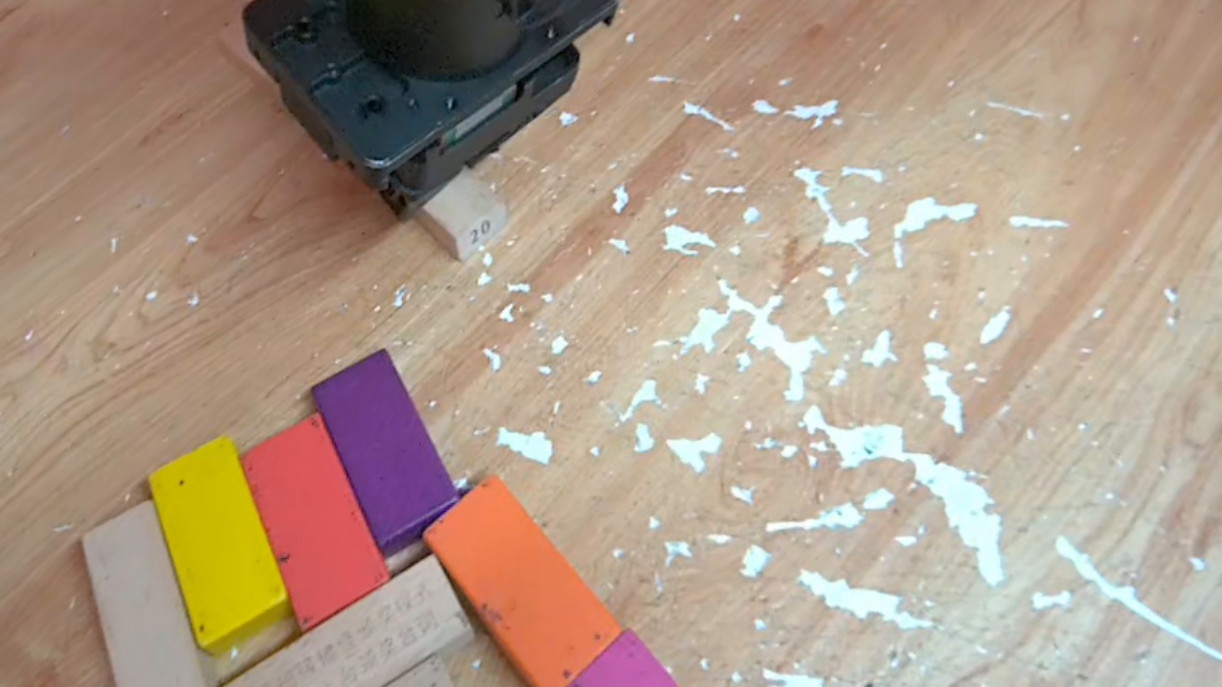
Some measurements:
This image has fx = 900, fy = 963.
I need the width of the orange block located at column 547, row 620. (in millimeters) Say it as you would aloud.
Thirty millimetres
Distance of the orange block located at column 547, row 620 from the lens? (in millimeters) Say it as you would aloud.
Two hundred sixty-five millimetres
I need the length of the orange block located at column 547, row 620. (in millimeters) Say it as you would aloud.
Fifty-nine millimetres
